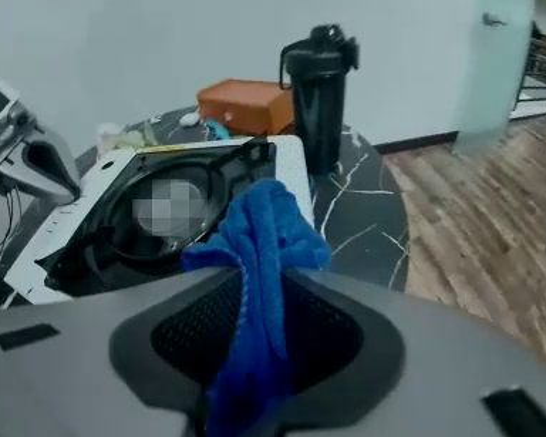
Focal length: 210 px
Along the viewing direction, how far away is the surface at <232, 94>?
45.5 centimeters
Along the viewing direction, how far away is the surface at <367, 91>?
107.1 centimeters
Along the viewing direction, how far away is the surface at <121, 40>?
63.2 centimeters
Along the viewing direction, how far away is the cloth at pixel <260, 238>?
10.8 centimeters
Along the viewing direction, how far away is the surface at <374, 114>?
119.1 centimeters
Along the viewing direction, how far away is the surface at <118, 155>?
28.7 centimeters
